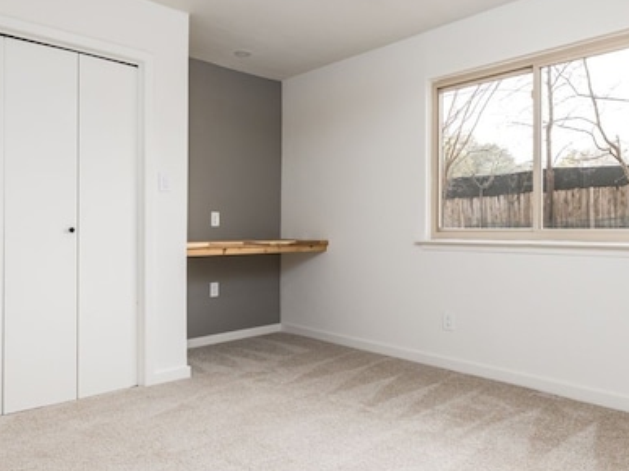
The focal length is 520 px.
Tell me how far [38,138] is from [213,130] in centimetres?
178

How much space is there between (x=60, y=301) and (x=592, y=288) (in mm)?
2937

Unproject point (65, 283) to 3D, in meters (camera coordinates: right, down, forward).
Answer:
(-1.40, 0.27, 2.82)

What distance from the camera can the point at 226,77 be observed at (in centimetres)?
440

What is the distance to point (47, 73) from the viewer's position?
2718mm

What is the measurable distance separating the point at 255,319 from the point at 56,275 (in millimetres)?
2144

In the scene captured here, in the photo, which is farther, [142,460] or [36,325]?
[36,325]

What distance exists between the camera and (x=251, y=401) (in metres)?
2.86

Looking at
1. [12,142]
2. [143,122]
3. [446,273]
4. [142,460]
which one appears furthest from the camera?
[446,273]

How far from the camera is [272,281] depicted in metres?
4.79

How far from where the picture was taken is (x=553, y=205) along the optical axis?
3247 mm

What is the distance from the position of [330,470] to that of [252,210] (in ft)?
9.43

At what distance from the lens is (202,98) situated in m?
4.23

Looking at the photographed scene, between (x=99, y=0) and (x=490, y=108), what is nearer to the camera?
(x=99, y=0)

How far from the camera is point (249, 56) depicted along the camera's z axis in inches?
162

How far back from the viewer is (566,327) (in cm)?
306

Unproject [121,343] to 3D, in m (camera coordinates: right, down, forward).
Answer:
(-1.17, 0.65, 3.07)

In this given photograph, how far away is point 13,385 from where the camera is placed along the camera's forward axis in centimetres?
263

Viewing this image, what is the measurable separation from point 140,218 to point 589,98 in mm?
2734

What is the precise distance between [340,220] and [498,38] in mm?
1766

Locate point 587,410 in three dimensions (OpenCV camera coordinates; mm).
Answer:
(1431, 920, 2852)

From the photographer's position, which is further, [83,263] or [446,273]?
[446,273]

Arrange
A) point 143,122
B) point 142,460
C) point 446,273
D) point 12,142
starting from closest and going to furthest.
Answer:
1. point 142,460
2. point 12,142
3. point 143,122
4. point 446,273
